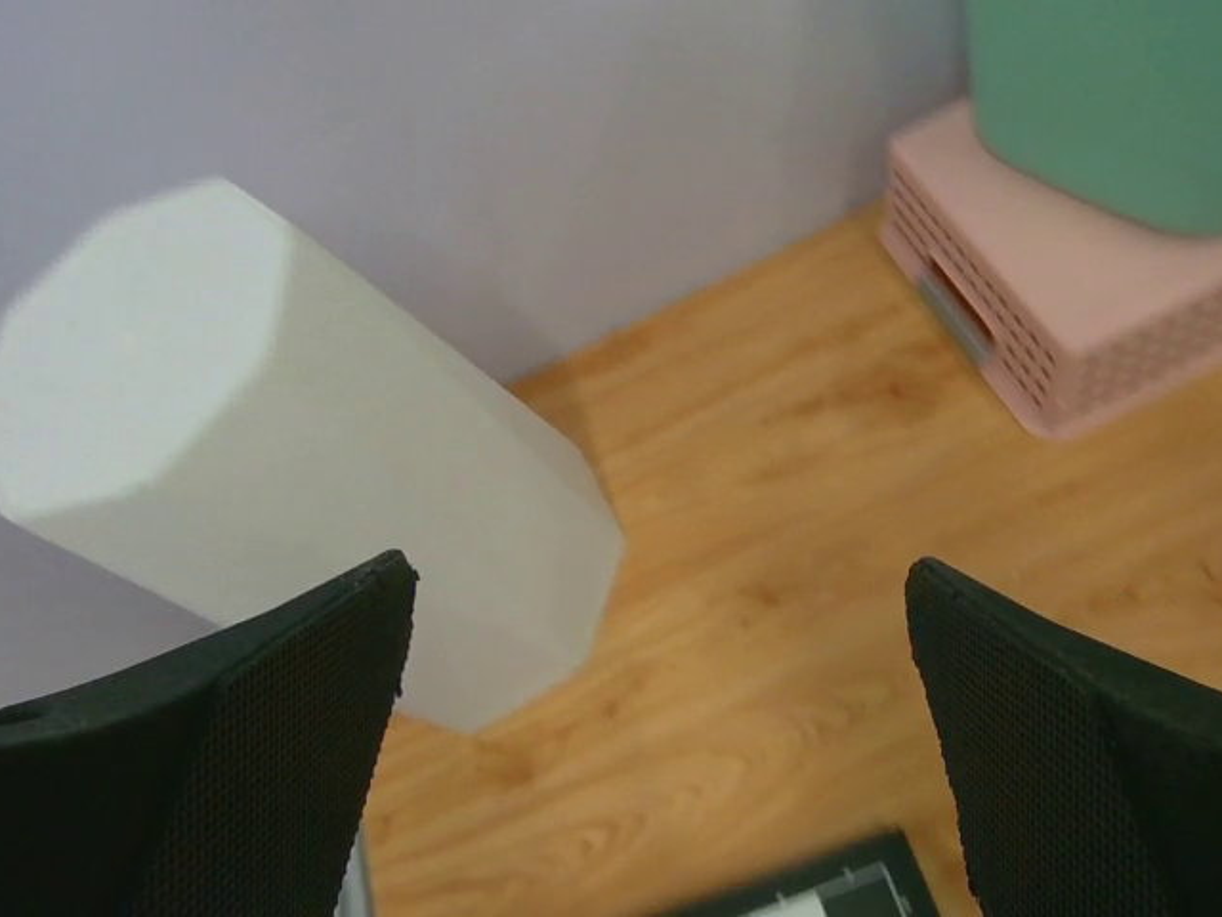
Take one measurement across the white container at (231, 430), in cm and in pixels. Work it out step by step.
Actual size ≈ 33.1 cm
Edges: (15, 301), (605, 593)
Size in the image = √((605 − 15)² + (593 − 301)²) = 658 px
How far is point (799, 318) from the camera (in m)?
0.58
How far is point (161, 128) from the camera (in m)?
0.40
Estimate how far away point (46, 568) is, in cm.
45.4
